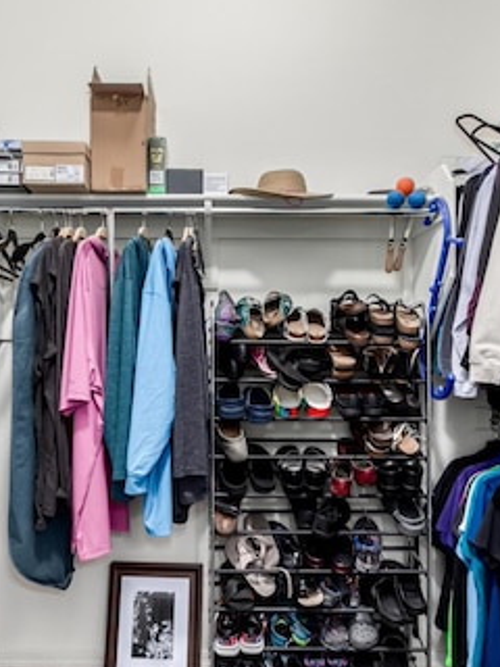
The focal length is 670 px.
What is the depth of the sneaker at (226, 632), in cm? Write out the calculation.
Edges: (229, 613), (224, 657)
Real span across the line of sight ≈ 16.0 cm
Apparent span = √((229 − 224)² + (657 − 613)²) = 44 px
Depth = focal length × real span / apparent span = 670 × 16.0 / 44 = 243.6 cm
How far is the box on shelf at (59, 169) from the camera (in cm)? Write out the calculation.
Edges: (21, 166), (89, 166)
Real span across the line of sight ≈ 24.2 cm
Apparent span = 89 − 21 = 68 px
Depth = focal length × real span / apparent span = 670 × 24.2 / 68 = 238.4 cm
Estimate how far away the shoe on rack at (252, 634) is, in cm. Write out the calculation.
Edges: (252, 613), (252, 655)
Real span across the line of sight ≈ 15.1 cm
Apparent span = 655 − 613 = 42 px
Depth = focal length × real span / apparent span = 670 × 15.1 / 42 = 240.9 cm
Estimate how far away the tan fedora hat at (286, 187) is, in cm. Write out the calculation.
Edges: (229, 190), (331, 196)
Real span across the line of sight ≈ 37.6 cm
Apparent span = √((331 − 229)² + (196 − 190)²) = 102 px
Depth = focal length × real span / apparent span = 670 × 37.6 / 102 = 247.0 cm
